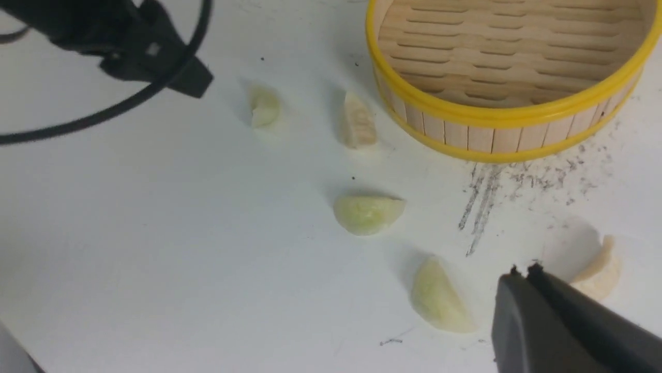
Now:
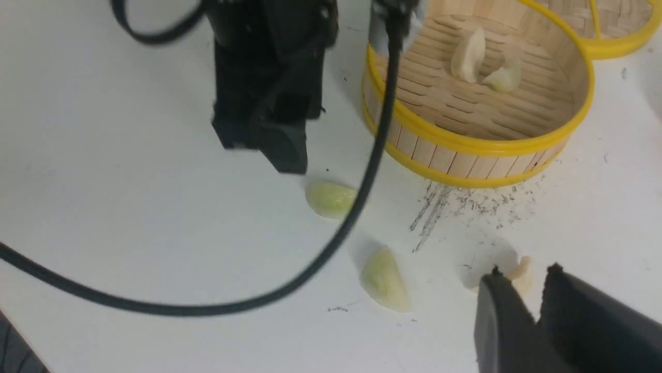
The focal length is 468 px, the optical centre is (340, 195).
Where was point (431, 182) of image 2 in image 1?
[476, 164]
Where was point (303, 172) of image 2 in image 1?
moved
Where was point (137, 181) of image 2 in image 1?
[164, 235]
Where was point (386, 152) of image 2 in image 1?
[414, 140]
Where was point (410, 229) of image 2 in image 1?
[460, 228]
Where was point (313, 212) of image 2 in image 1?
[345, 231]
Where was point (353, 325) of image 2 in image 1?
[411, 357]
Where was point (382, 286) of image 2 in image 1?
[433, 309]
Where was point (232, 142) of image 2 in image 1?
moved
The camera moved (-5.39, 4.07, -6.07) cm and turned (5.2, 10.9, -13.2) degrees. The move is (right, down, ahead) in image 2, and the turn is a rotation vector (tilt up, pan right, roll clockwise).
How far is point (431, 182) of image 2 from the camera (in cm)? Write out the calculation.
Match in image 1: (476, 164)
Lens distortion: small
Without the rotation = (476, 164) rotated by (-5.2, -10.9, 13.2) degrees = (383, 227)
Parallax in x = 383 - 431 = -48 px
Pixels from centre = 383 - 340 = 43 px
Depth = (focal length * move right - pixels from centre * move ahead) / parallax = (468 * (-5.39) - 43 * (-6.07)) / (-48) = (-2522.52 - (-261.01)) / (-48) = -2261.51 / (-48) = 47.1 cm
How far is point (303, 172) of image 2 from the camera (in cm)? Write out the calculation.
Match in image 1: it moved, so can't triangulate
Depth ≈ 33.7 cm
